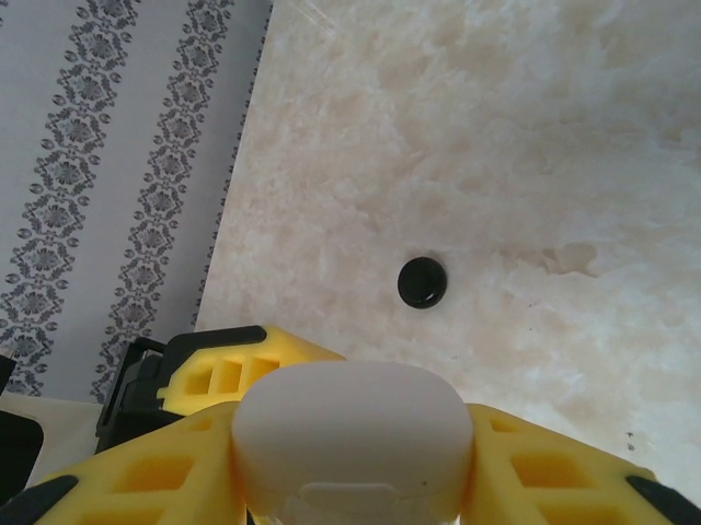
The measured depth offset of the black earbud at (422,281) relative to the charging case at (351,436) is 13.0 inches.
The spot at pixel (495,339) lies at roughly 14.4 inches from the camera.
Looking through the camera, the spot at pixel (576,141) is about 13.7 inches away.
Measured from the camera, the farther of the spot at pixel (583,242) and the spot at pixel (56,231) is the spot at pixel (56,231).
